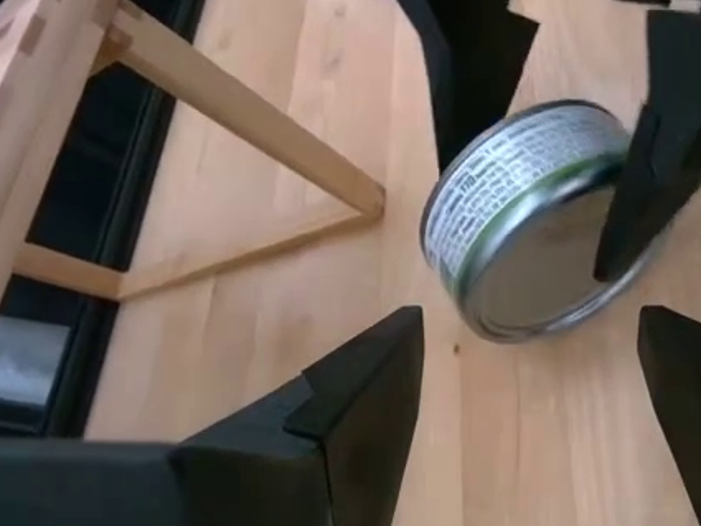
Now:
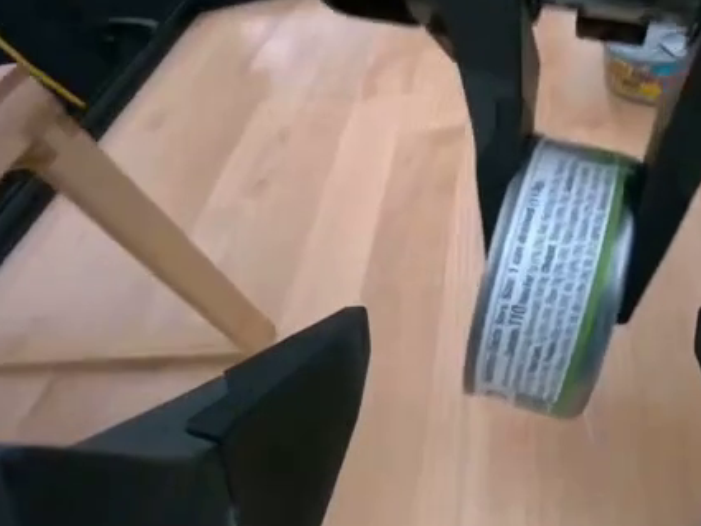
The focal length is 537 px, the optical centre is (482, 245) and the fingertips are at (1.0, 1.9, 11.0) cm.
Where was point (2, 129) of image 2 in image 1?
[76, 19]
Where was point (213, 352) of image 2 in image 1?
[338, 220]
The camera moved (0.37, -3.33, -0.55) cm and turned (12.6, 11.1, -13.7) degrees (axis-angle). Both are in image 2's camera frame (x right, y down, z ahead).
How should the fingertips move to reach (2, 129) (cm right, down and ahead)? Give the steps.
Same point in image 1: (76, 19)
Lens distortion: small
With the camera's turn undone = (76, 19) rotated by (-12.6, -11.1, 13.7) degrees = (-5, 15)
Shift in y = 15 - 129 = -114 px
Pixels from centre = 15 - 245 = -230 px
Depth = (focal length × move down - pixels from centre × move ahead) / shift = (537 × (-3.33) - (-230) × (-0.55)) / (-114) = (-1788.21 - 126.5) / (-114) = -1914.71 / (-114) = 16.8 cm
Right of the camera ≈ -15.3 cm
Down from the camera ≈ -3.7 cm
From the fingertips = (right, down, depth) - fingertips = (-15.3, -3.7, 16.8) - (1.0, 1.9, 11.0) = (-16.3, -5.6, 5.8) cm
Between the fingers? no
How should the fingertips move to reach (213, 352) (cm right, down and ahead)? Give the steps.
Same point in image 1: (338, 220)
Lens distortion: small
With the camera's turn undone = (338, 220) rotated by (-12.6, -11.1, 13.7) degrees = (214, 291)
Shift in y = 291 - 352 = -61 px
Pixels from centre = 291 - 245 = 46 px
Depth = (focal length × move down - pixels from centre × move ahead) / shift = (537 × (-3.33) - 46 × (-0.55)) / (-61) = (-1788.21 - (-25.3)) / (-61) = -1762.91 / (-61) = 28.9 cm
Right of the camera = (x - centre x) × depth / focal length = (213 - 482) × 28.9 / 537 = -14.5 cm
Down from the camera = (y - centre y) × depth / focal length = (352 - 245) × 28.9 / 537 = 5.8 cm
From the fingertips = (right, down, depth) - fingertips = (-14.5, 5.8, 28.9) - (1.0, 1.9, 11.0) = (-15.5, 3.9, 17.9) cm
Between the fingers? no
